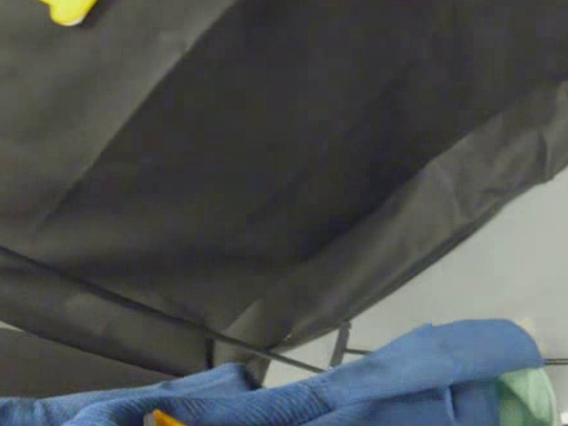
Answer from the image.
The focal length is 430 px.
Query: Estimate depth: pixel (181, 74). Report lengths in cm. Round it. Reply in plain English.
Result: Close to 59 centimeters.
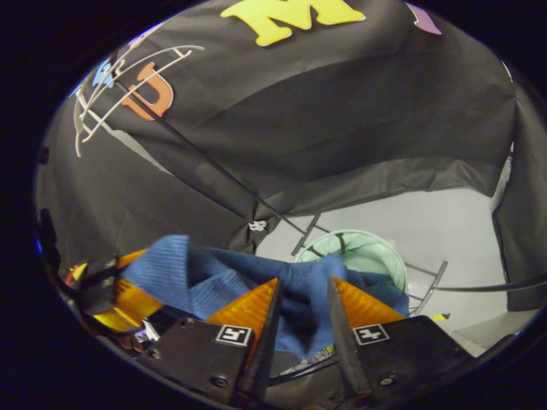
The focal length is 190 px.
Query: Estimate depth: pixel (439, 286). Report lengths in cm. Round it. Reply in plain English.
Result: Close to 44 centimeters.
